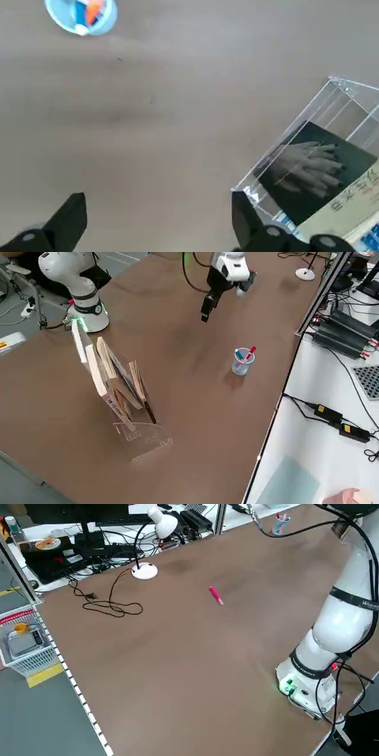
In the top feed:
the book near 318,169 distance along gripper axis:
263 mm
the book near 318,169 offset left or right:
right 256 mm
